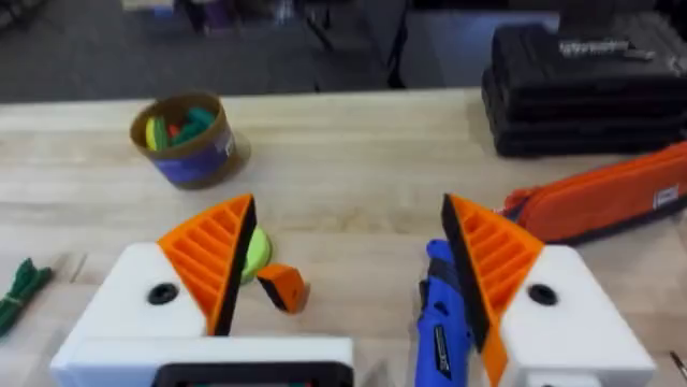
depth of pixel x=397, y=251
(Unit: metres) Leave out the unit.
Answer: 0.493
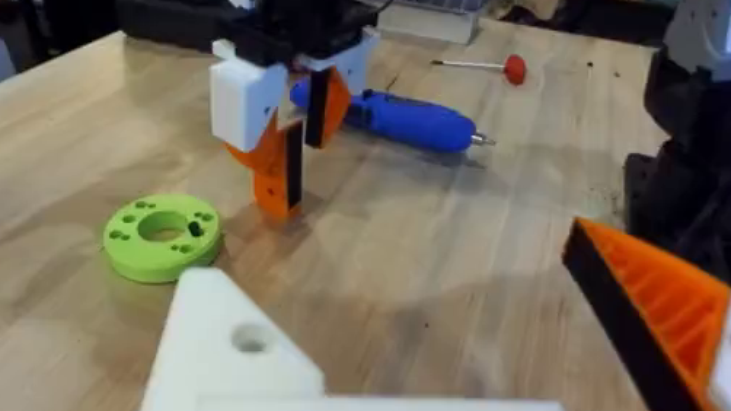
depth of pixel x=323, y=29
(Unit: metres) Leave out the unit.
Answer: 0.330
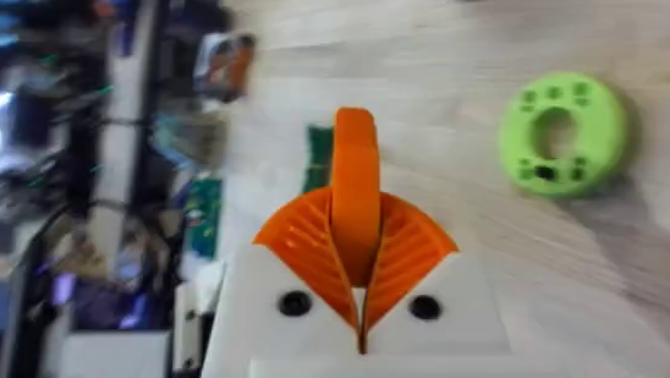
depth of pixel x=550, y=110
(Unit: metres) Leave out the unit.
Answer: 0.316
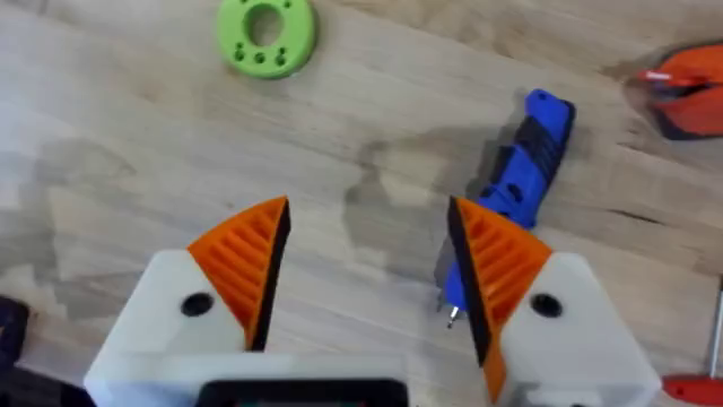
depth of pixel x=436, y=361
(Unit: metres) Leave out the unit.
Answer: 0.414
